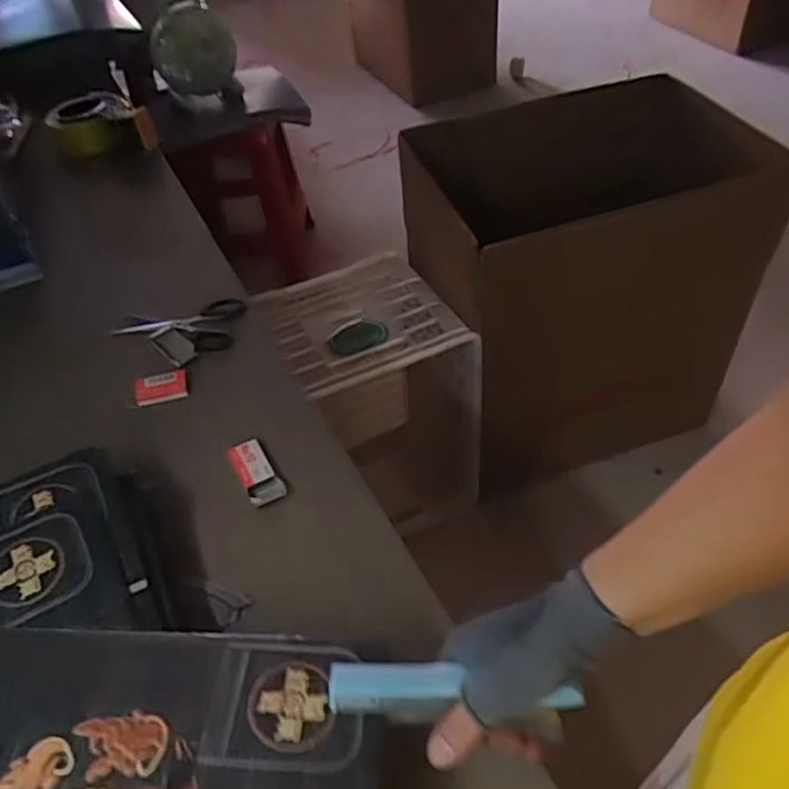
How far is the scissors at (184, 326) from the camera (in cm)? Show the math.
Opposite edges: (112, 334), (247, 306)
True size across the line of sight ≈ 15.8 cm
Apparent size = sqrt((247 - 112)^2 + (334 - 306)^2) = 138 px
Focal length ≈ 690 px
Distance = focal length * true size / apparent size = 690 * 15.8 / 138 = 79.0 cm
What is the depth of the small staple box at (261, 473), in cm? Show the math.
Opposite edges: (242, 442), (273, 502)
True size across the line of sight ≈ 6.4 cm
Apparent size = sqrt((273 - 242)^2 + (502 - 442)^2) = 68 px
Distance = focal length * true size / apparent size = 690 * 6.4 / 68 = 64.9 cm
